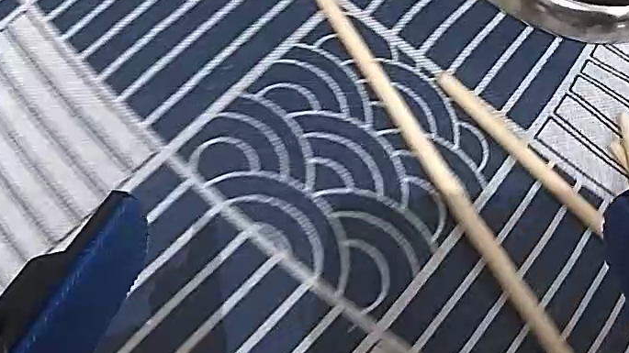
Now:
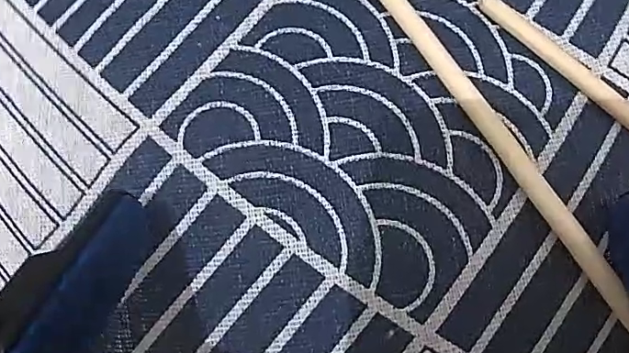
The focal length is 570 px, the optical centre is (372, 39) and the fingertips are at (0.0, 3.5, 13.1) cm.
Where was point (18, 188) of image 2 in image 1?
[42, 191]
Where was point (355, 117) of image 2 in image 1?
[333, 160]
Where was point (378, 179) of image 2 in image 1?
[348, 209]
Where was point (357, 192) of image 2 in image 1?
[330, 218]
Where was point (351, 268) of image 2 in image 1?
[322, 277]
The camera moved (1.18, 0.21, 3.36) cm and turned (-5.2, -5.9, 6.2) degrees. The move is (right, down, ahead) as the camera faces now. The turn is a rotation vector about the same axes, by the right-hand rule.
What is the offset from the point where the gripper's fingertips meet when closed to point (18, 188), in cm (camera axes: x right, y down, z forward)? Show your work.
Match in image 1: (42, 191)
Lens distortion: too large to triangulate
Estimated depth: about 11.2 cm
Right of the camera: about -8.3 cm
Down from the camera: about 3.5 cm
From the fingertips = (right, down, depth) - fingertips = (-8.3, 3.5, 11.2) - (0.0, 3.5, 13.1) = (-8.3, 0.0, -1.9) cm
Between the fingers? no
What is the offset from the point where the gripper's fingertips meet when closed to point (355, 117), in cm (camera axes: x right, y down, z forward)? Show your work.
Match in image 1: (333, 160)
Lens distortion: small
With the camera's turn undone = (333, 160) rotated by (5.2, 5.9, -6.2) degrees = (402, 107)
Disparity in x = 402 - 355 = 47 px
Pixels from centre = 402 - 372 = 30 px
Depth = (focal length * move right - pixels from centre * move ahead) / disparity = (570 * 1.18 - 30 * 3.36) / 47 = (672.6 - 100.8) / 47 = 571.8 / 47 = 12.2 cm
Right of the camera = (x - centre x) * depth / focal length = (355 - 372) * 12.2 / 570 = -0.4 cm
Down from the camera = (y - centre y) * depth / focal length = (117 - 39) * 12.2 / 570 = 1.7 cm
From the fingertips = (right, down, depth) - fingertips = (-0.4, 1.7, 12.2) - (0.0, 3.5, 13.1) = (-0.4, -1.8, -0.9) cm
Between the fingers? no
